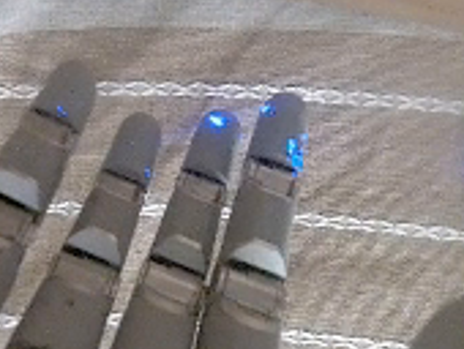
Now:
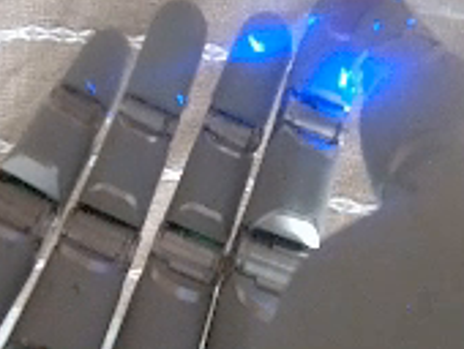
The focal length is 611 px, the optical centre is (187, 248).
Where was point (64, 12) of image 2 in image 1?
[24, 70]
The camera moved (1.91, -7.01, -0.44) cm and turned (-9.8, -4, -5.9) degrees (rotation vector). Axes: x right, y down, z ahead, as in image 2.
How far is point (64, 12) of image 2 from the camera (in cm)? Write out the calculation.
Match in image 1: (24, 70)
Lens distortion: small, but non-square pixels can throw off triangulation
Depth ≈ 55.7 cm
